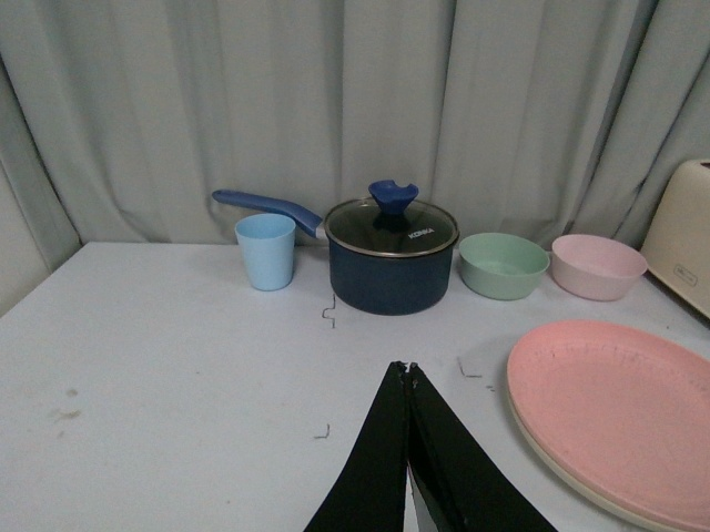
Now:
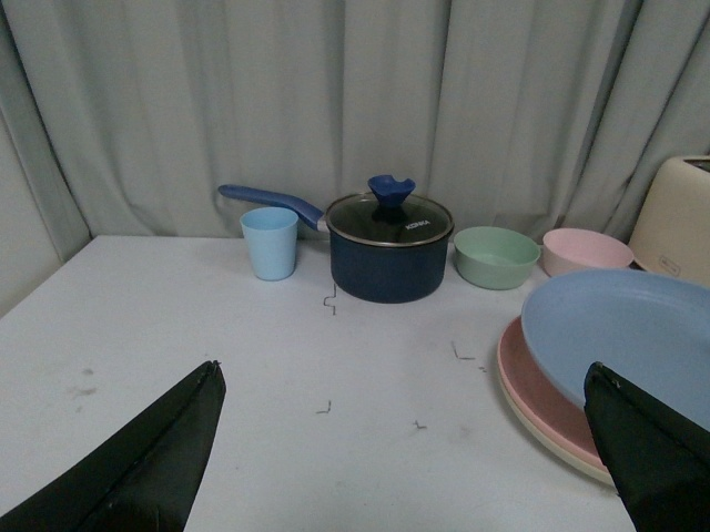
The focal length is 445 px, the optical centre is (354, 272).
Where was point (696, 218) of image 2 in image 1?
out of view
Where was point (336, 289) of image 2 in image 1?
[336, 300]
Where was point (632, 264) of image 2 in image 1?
[647, 273]
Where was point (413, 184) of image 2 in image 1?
[416, 190]
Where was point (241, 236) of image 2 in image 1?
[236, 243]
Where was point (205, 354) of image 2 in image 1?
[197, 372]
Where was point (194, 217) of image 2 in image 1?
[188, 223]
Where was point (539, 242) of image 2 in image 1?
[548, 248]
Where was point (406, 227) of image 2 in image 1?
[409, 236]
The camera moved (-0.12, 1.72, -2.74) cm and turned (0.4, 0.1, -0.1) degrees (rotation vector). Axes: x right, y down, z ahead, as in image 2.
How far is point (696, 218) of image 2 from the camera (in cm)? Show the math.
In image 1: out of view, so can't triangulate
Estimated depth ≈ 55.2 cm
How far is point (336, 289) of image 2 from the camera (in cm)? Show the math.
In image 1: (336, 300)
Lens distortion: small
With the camera's turn undone = (336, 300) rotated by (-0.4, -0.1, 0.1) degrees = (335, 303)
Parallax in y = 303 − 289 = 14 px
Pixels from centre = 303 − 272 = 31 px
Depth = (focal length × move down − pixels from centre × move ahead) / parallax = (445 × 1.72 − 31 × (-2.74)) / 14 = (765.4 − (-84.94)) / 14 = 850.34 / 14 = 60.7 cm
